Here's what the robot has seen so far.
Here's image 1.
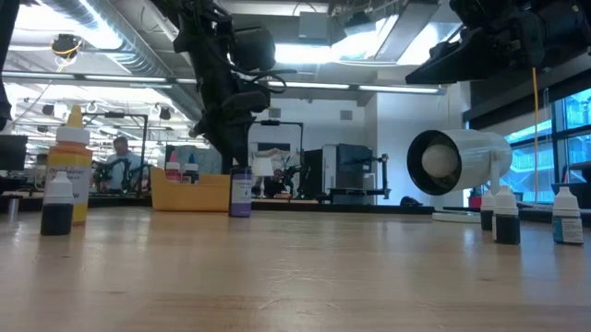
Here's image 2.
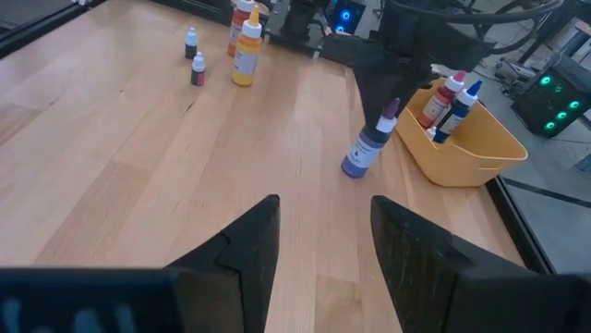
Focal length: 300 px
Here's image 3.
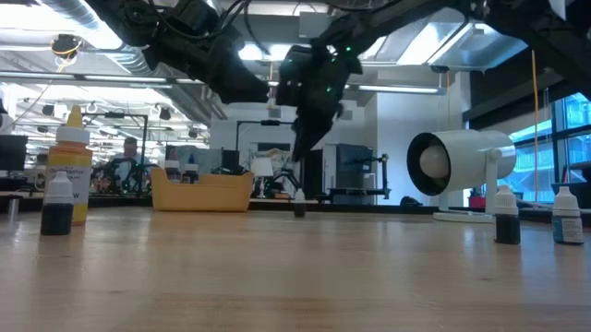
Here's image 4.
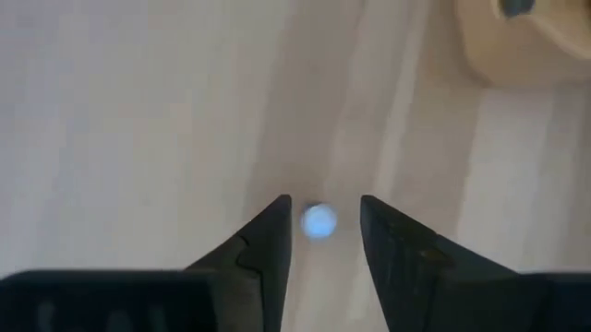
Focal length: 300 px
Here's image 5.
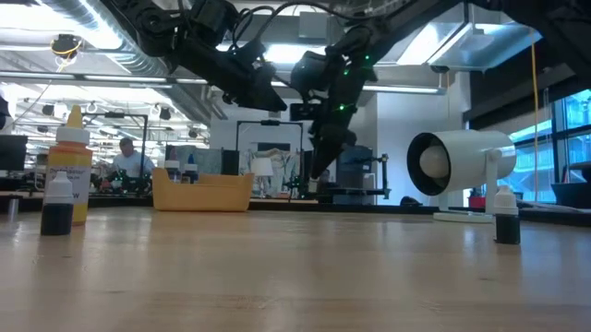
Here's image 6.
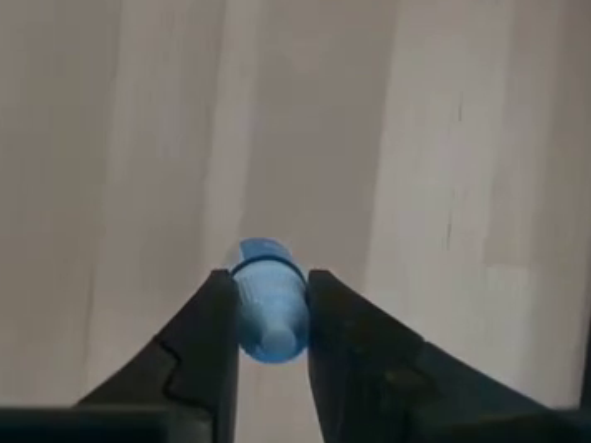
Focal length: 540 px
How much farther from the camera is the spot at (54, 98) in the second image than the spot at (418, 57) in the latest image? 14.8 centimeters
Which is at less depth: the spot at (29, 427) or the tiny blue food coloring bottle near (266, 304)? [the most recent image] the spot at (29, 427)
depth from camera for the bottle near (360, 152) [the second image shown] approx. 37.1 centimeters
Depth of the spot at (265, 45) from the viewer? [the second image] approx. 59.3 centimeters
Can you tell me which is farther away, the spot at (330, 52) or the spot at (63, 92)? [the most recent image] the spot at (330, 52)
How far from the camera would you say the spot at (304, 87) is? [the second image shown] approx. 52.3 centimeters
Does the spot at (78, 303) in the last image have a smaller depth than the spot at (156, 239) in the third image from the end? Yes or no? yes
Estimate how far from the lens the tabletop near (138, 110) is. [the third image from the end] approx. 20.5 centimeters
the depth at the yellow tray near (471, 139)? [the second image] approx. 50.2 centimeters
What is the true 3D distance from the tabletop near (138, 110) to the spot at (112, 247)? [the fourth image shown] approx. 9.5 centimeters
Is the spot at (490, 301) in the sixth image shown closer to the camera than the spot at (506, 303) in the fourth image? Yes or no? no
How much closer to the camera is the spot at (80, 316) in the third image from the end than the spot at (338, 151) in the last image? 15.4 centimeters
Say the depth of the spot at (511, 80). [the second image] approx. 315.3 centimeters
